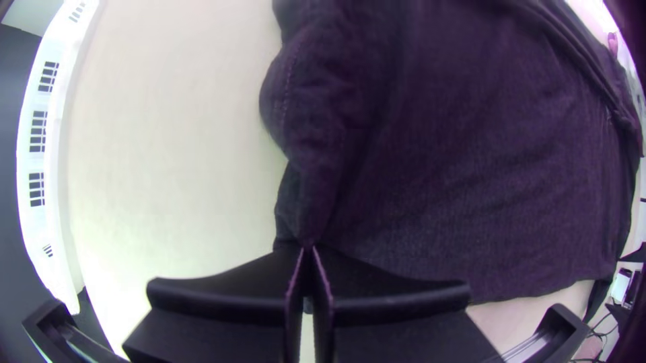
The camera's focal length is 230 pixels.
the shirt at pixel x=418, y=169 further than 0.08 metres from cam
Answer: yes
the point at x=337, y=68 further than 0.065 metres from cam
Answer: yes
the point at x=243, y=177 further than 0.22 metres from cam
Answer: no
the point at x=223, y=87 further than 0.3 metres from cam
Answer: no
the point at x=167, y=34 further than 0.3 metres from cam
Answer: no
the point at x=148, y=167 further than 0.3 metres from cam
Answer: no
